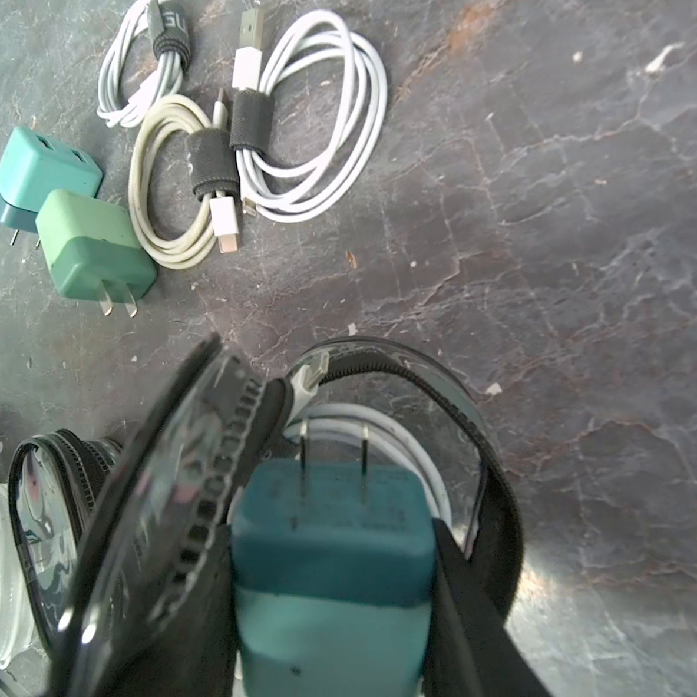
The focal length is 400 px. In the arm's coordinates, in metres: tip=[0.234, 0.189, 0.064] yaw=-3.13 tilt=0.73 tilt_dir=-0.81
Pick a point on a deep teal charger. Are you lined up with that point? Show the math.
Deep teal charger: pixel (333, 541)
Spot straight below the gripper: (322, 558)
Offset right in the image ≈ 0.012 m
Offset up in the image ≈ 0.012 m
Image right, in the arm's axes = (cos(yaw), sin(yaw)) = (cos(-3.13), sin(-3.13)) = (-1.000, -0.012)
Image up, in the arm's axes = (-sin(yaw), cos(yaw)) = (0.012, -1.000)
Move = offset right × image right + offset up × image up = 0.012 × (-1.000, -0.012) + 0.012 × (0.012, -1.000) = (-0.012, -0.012) m
New position = tip + move = (0.234, 0.189) + (-0.012, -0.012) = (0.222, 0.177) m
Length of the move = √((-0.012)² + (-0.012)²) = 0.017 m
Lined up (within 0.02 m)? 0.017 < 0.02, so yes
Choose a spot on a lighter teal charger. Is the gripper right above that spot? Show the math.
Lighter teal charger: pixel (43, 167)
Spot straight below the gripper: (322, 558)
Offset right in the image ≈ -0.178 m
Offset up in the image ≈ 0.135 m
Image right, in the arm's axes = (cos(yaw), sin(yaw)) = (cos(-3.13), sin(-3.13)) = (-1.000, -0.012)
Image up, in the arm's axes = (-sin(yaw), cos(yaw)) = (0.012, -1.000)
Move = offset right × image right + offset up × image up = -0.178 × (-1.000, -0.012) + 0.135 × (0.012, -1.000) = (0.180, -0.133) m
New position = tip + move = (0.234, 0.189) + (0.180, -0.133) = (0.414, 0.056) m
Length of the move = √(0.180² + (-0.133)²) = 0.224 m
Lined up (within 0.02 m)? 0.224 ≥ 0.02, so no
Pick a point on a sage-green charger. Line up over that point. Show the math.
Sage-green charger: pixel (91, 253)
Spot straight below the gripper: (322, 558)
Offset right in the image ≈ -0.130 m
Offset up in the image ≈ 0.088 m
Image right, in the arm's axes = (cos(yaw), sin(yaw)) = (cos(-3.13), sin(-3.13)) = (-1.000, -0.012)
Image up, in the arm's axes = (-sin(yaw), cos(yaw)) = (0.012, -1.000)
Move = offset right × image right + offset up × image up = -0.130 × (-1.000, -0.012) + 0.088 × (0.012, -1.000) = (0.131, -0.086) m
New position = tip + move = (0.234, 0.189) + (0.131, -0.086) = (0.365, 0.103) m
Length of the move = √(0.131² + (-0.086)²) = 0.157 m
Lined up to begin with (within 0.02 m)? 0.157 ≥ 0.02, so no
